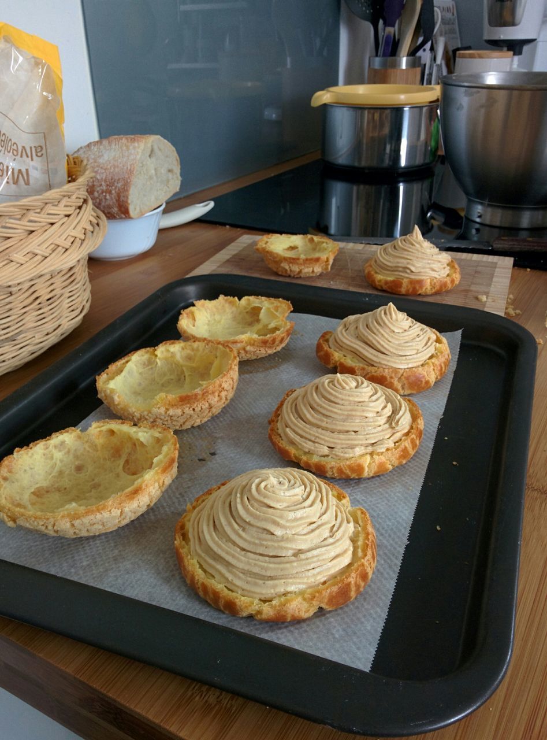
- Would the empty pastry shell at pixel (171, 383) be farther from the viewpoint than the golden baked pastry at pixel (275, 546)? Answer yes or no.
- yes
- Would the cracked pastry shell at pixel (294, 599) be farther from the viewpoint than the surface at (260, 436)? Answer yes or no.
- no
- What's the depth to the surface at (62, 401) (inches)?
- about 20.4 in
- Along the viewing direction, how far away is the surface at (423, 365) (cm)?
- about 52.9 cm
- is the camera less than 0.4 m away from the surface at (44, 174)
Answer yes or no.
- no
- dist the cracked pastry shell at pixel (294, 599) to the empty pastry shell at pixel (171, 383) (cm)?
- about 16.8 cm
